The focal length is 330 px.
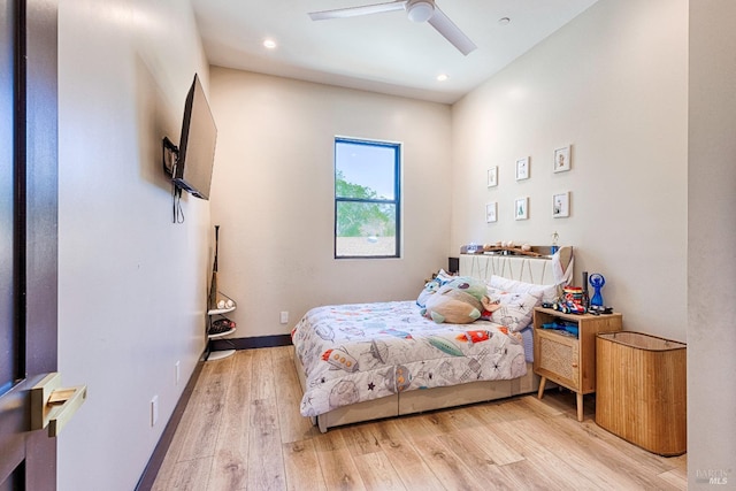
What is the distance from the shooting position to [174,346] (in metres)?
2.12

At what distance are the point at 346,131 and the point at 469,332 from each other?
281 cm

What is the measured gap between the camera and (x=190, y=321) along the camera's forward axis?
2.62 metres

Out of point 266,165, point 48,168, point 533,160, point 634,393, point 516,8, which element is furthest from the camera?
point 266,165

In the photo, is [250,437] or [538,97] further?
[538,97]

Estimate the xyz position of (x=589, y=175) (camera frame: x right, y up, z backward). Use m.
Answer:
(1.78, 0.56, -2.62)

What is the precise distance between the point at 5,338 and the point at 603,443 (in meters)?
2.69

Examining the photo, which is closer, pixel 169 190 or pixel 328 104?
pixel 169 190

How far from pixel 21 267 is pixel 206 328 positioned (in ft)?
10.6

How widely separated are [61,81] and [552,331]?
294 cm

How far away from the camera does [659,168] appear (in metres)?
2.15

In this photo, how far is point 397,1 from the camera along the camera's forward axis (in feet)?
7.15

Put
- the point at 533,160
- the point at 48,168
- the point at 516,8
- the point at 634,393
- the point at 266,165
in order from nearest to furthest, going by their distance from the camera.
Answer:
the point at 48,168 → the point at 634,393 → the point at 516,8 → the point at 533,160 → the point at 266,165

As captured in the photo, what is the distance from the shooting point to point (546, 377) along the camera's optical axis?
252 centimetres

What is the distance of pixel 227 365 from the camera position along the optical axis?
3.24m

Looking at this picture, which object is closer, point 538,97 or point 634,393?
point 634,393

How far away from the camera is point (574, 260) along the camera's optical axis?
272 centimetres

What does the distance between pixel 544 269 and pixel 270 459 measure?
2521 millimetres

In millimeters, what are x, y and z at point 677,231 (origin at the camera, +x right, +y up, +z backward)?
(1940, 86, -2039)

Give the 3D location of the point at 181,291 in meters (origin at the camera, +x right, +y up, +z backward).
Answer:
(-1.33, -0.33, -2.31)

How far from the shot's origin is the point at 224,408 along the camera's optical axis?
2.38 meters

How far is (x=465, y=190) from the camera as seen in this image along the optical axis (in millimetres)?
4246

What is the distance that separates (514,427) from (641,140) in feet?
7.03
